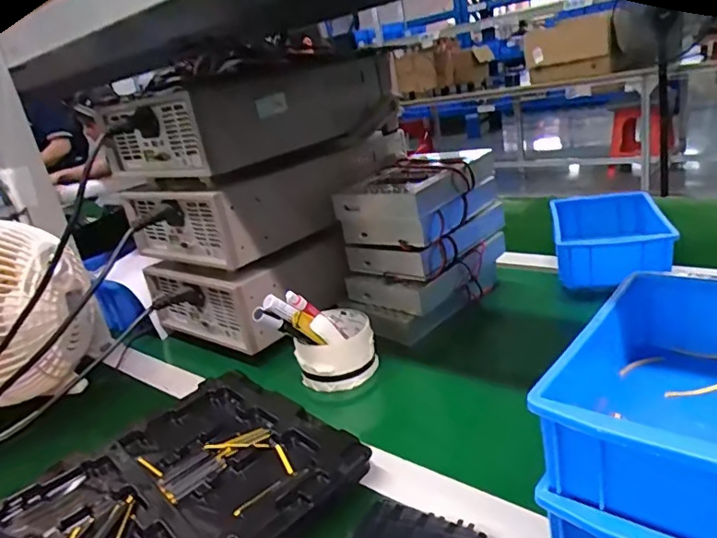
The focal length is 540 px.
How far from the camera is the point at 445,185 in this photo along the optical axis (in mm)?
629

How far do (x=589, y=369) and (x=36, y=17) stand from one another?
74.6 centimetres

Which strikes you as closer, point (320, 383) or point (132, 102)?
point (320, 383)

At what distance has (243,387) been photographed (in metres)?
0.542

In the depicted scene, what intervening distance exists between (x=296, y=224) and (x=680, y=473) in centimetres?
49.8

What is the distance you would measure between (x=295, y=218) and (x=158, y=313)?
0.734 ft

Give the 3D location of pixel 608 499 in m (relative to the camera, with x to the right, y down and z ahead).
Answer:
(0.132, 0.121, 0.284)

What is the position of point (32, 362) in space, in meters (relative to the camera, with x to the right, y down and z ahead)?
(-0.319, 0.092, 0.529)

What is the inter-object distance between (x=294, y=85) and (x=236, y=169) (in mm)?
121

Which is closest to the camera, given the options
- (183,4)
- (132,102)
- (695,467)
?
(695,467)

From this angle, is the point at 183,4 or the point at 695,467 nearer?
the point at 695,467

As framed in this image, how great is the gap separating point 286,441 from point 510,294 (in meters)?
0.410

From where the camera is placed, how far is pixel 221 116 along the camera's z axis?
56.1 centimetres

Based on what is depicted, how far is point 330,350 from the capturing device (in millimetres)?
547

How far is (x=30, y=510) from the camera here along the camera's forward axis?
17.04 inches

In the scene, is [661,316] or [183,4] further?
[183,4]

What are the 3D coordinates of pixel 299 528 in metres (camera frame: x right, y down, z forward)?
(-0.041, 0.180, 0.376)

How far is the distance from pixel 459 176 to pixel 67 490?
1.648 ft

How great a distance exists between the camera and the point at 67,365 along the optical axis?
599mm

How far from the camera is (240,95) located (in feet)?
1.877

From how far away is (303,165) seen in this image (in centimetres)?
65.4

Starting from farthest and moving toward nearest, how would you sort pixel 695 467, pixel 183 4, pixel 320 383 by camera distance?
1. pixel 183 4
2. pixel 320 383
3. pixel 695 467

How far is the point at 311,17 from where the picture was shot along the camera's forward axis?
105.8 centimetres
